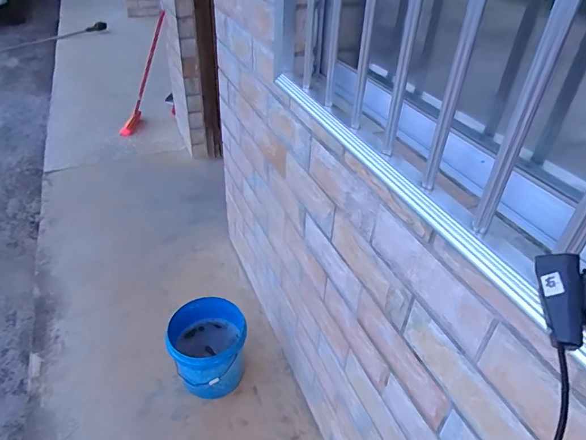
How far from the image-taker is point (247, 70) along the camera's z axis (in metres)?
1.260

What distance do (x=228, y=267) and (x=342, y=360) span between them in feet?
2.943

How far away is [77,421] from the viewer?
129.4cm

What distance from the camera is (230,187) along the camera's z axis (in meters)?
1.742

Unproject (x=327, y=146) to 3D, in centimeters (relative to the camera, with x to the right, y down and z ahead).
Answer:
(7.4, -15.9, 89.3)

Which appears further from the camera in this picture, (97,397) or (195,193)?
(195,193)

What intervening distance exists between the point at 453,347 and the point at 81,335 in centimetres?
139.5

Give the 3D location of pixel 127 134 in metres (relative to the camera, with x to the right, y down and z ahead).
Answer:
(-1.039, -0.536, 2.613)

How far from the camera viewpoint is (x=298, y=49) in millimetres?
1017

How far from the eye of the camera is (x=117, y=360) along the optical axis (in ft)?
4.857

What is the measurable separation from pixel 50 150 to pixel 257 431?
6.572ft

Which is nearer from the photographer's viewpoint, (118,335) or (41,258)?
(118,335)

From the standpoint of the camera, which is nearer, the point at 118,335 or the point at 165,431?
the point at 165,431

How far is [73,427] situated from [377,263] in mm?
1110

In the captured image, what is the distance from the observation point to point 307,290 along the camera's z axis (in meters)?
1.137

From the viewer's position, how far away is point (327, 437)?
1258mm

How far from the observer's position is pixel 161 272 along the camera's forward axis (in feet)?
5.930

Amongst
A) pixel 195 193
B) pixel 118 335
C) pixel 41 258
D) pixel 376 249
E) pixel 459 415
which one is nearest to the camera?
pixel 459 415

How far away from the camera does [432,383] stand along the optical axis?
0.709 meters

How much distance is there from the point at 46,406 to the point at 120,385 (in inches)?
8.74

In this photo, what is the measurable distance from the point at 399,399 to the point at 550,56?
2.157 feet

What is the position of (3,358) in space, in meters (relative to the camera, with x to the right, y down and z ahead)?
(-1.098, 0.523, 1.574)

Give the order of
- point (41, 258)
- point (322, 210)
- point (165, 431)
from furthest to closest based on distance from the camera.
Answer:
point (41, 258) → point (165, 431) → point (322, 210)
